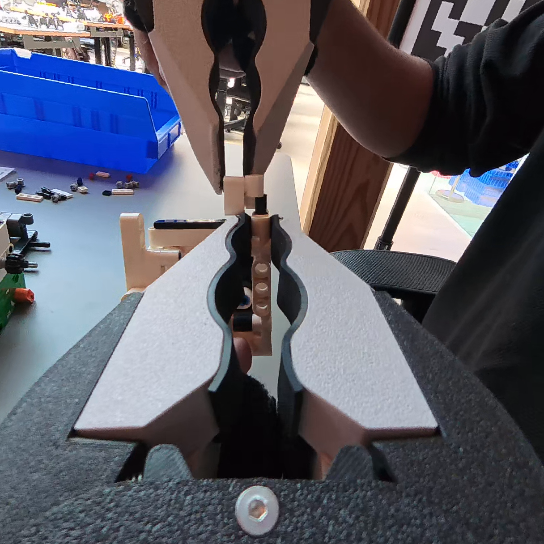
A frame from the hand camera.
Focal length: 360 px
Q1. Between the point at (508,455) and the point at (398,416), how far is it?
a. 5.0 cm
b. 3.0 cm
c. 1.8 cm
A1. c

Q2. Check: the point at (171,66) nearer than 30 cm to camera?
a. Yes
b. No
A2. a

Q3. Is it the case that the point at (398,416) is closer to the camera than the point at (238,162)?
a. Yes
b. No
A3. a

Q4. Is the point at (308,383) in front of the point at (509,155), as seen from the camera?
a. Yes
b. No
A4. a

